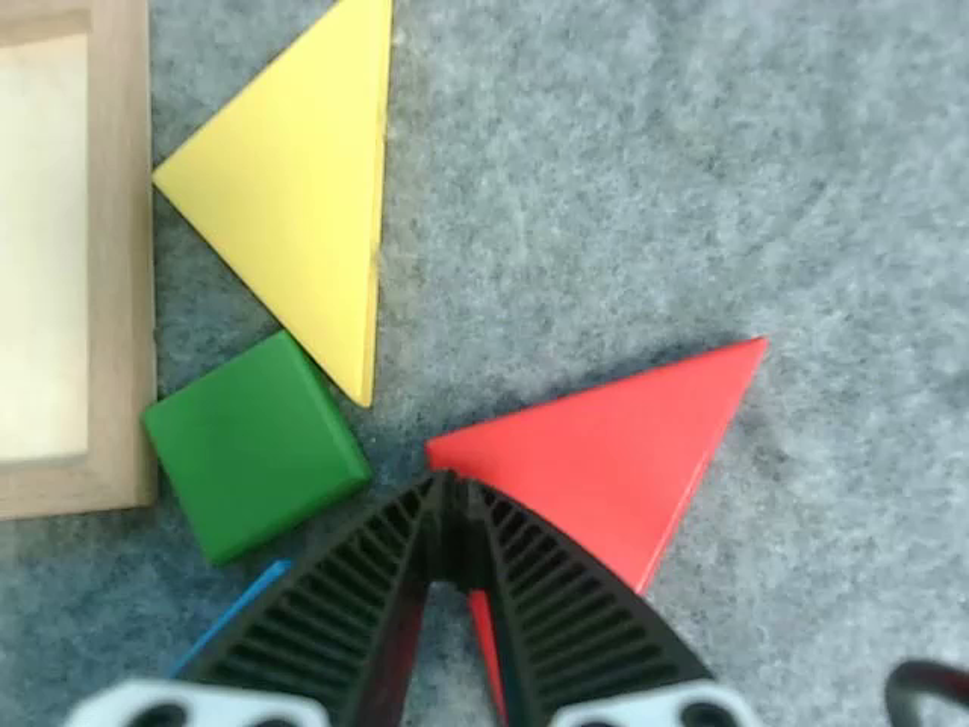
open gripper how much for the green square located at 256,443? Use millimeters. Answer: 35
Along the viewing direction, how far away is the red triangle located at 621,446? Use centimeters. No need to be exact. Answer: 13
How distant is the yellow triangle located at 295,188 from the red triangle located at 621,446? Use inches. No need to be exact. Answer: 3
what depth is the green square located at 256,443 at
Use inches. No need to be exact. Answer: 5
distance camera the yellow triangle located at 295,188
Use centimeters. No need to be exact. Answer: 14
